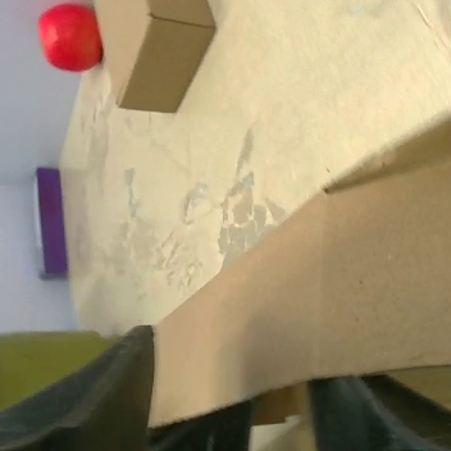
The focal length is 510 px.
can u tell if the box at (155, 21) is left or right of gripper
Left.

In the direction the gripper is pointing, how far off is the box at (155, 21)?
27.4 cm.

